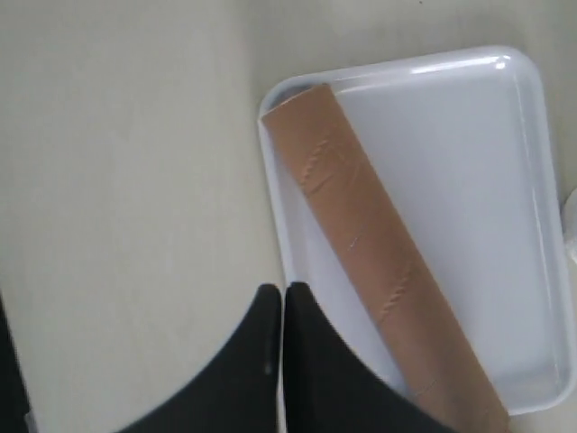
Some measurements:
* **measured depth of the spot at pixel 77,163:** 31.2 centimeters.
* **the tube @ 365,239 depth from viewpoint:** 28.2 centimeters.
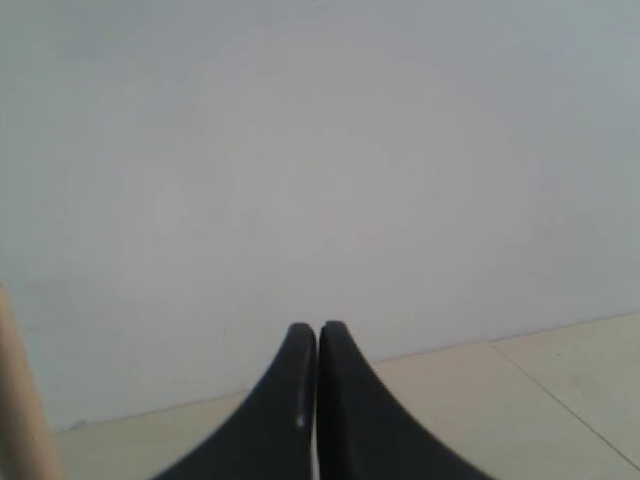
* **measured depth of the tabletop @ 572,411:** 60.7 centimeters.
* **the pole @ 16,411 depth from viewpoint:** 25.1 centimeters.
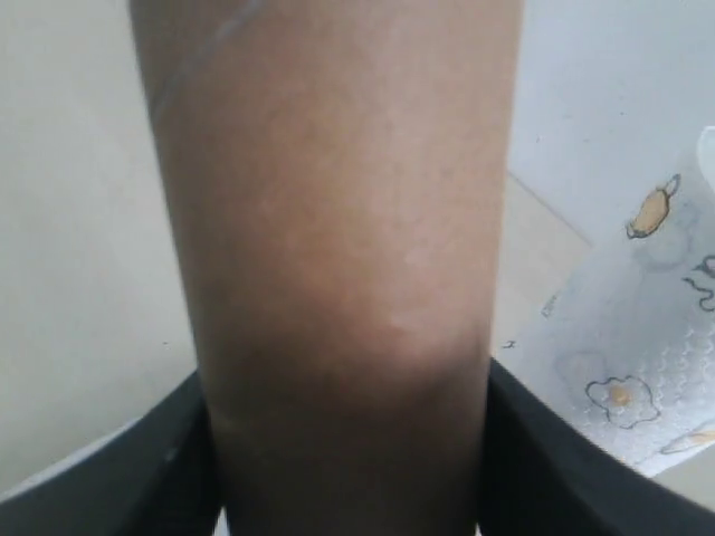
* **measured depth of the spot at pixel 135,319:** 35.5 centimeters.
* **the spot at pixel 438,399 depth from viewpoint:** 8.1 centimeters.
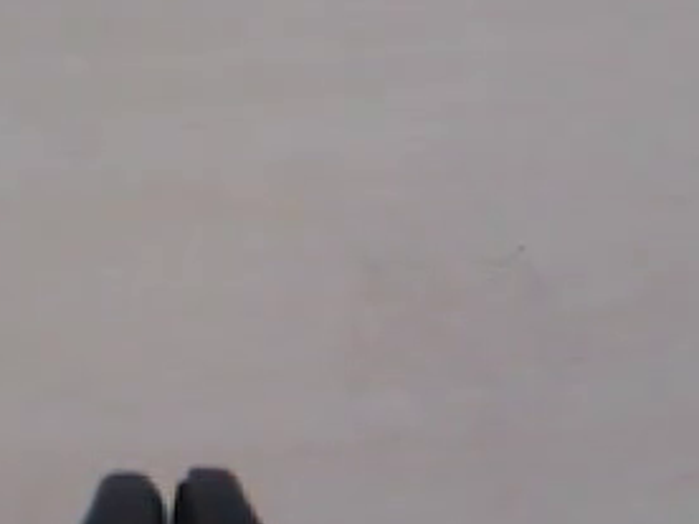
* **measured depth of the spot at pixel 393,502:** 36.0 centimeters.
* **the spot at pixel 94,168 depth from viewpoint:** 49.0 centimeters.
